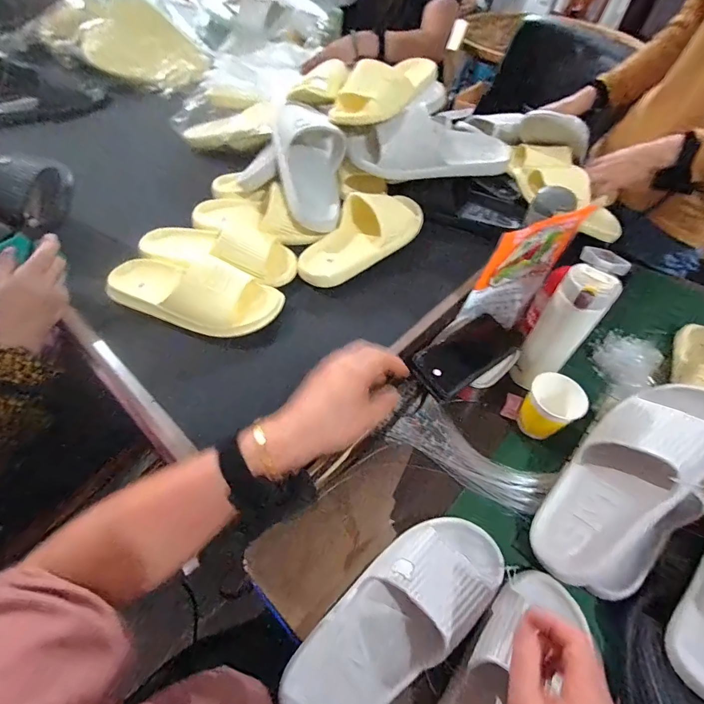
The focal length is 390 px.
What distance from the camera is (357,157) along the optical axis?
0.654m

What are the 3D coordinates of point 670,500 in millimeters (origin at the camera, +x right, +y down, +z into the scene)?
(343, 159, 417)

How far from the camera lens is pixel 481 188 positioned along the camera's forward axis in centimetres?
76.1

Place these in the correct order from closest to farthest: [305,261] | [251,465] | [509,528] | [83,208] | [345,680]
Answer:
[251,465], [345,680], [509,528], [305,261], [83,208]

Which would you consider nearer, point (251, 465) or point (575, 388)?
point (251, 465)

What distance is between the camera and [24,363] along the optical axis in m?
0.506

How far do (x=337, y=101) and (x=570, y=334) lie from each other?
54.2 cm

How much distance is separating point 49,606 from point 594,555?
0.504 metres

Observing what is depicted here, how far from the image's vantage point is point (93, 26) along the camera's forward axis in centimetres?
95.8

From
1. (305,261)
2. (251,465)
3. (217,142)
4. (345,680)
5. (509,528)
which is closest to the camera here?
(251,465)

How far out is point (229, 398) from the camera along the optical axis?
0.493m

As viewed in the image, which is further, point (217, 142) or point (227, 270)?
point (217, 142)

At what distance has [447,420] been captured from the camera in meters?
0.574

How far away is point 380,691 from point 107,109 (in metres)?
1.228

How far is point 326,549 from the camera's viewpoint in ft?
1.528

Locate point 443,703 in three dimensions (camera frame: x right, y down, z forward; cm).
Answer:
(8.8, 34.0, 37.5)

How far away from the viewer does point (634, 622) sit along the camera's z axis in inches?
16.50

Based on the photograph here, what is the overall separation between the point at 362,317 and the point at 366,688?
16.77 inches

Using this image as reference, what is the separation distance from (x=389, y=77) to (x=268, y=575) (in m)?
0.785

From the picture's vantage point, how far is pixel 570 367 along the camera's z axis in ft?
2.169

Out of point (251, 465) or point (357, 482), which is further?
point (357, 482)

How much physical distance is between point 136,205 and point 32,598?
3.552ft

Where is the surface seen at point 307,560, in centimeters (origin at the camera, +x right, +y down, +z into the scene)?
(-5.3, 24.9, 46.2)
